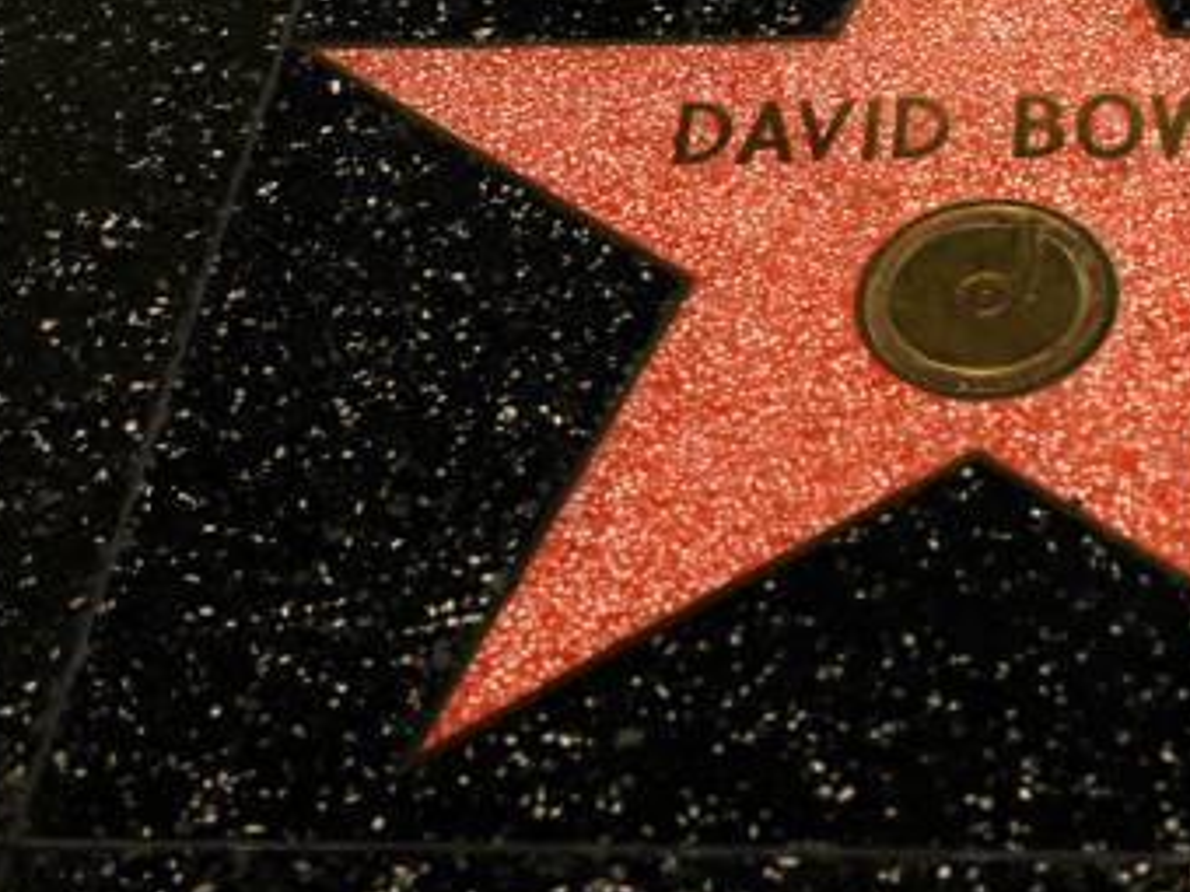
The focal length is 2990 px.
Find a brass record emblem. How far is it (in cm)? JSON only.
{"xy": [985, 299], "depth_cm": 169.5}
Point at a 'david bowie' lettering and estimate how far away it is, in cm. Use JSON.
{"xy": [1027, 127], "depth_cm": 176.6}
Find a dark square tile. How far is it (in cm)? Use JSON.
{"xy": [950, 592], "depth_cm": 160.0}
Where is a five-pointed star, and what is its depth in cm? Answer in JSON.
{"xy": [810, 232], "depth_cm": 172.5}
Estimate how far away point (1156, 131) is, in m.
1.757
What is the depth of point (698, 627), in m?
1.591
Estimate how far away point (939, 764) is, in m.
1.551
